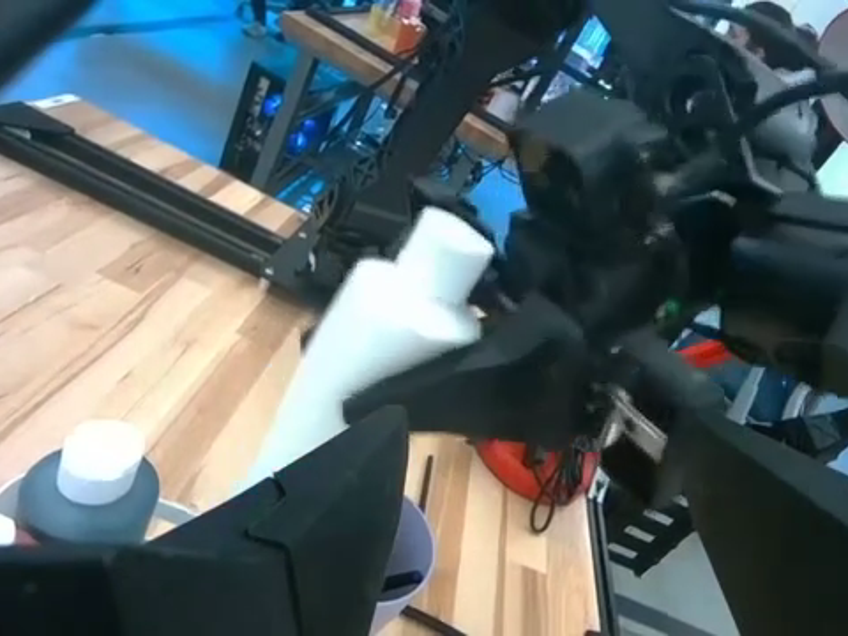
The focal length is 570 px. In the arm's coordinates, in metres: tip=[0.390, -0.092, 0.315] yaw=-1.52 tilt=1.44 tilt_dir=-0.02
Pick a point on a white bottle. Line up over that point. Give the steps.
White bottle: at (375, 318)
Where the gripper would land: below the image
Offset right in the image ≈ -0.035 m
Offset up in the image ≈ 0.077 m
Image right, in the arm's axes = (cos(yaw), sin(yaw)) = (cos(-1.52), sin(-1.52)) = (0.051, -0.999)
Image up, in the arm's axes = (-sin(yaw), cos(yaw)) = (0.999, 0.051)
Move = offset right · image right + offset up · image up = -0.035 · (0.051, -0.999) + 0.077 · (0.999, 0.051) = (0.075, 0.039) m
Target = tip + move = (0.390, -0.092) + (0.075, 0.039) = (0.465, -0.053) m
Length of the move = √(0.075² + 0.039²) = 0.085 m
Lined up before moving (within 0.02 m)? 0.085 ≥ 0.02, so no
